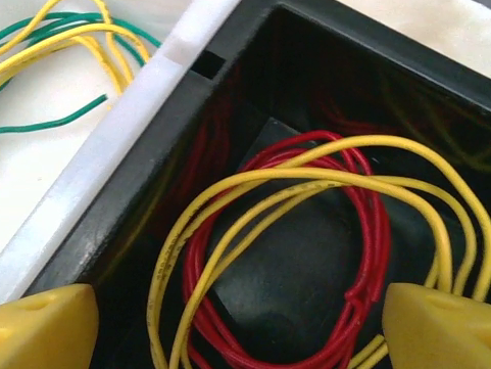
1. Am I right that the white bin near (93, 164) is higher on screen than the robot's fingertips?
Yep.
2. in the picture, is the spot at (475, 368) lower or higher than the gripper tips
The spot at (475, 368) is lower in the picture.
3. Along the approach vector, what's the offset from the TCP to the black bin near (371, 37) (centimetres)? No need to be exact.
4cm forward.
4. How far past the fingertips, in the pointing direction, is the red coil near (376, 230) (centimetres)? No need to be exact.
5cm from the fingertips.
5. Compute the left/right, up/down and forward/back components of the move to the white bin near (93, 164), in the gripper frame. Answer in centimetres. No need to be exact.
Move 4cm left, 3cm up and 2cm forward.
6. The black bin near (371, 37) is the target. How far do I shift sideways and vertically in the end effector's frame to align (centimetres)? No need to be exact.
Move 3cm right and 5cm up.
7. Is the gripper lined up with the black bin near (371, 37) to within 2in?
Nope
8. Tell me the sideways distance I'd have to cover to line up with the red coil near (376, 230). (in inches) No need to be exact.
Something like 2in right.
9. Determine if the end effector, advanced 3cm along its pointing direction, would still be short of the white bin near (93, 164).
Nope
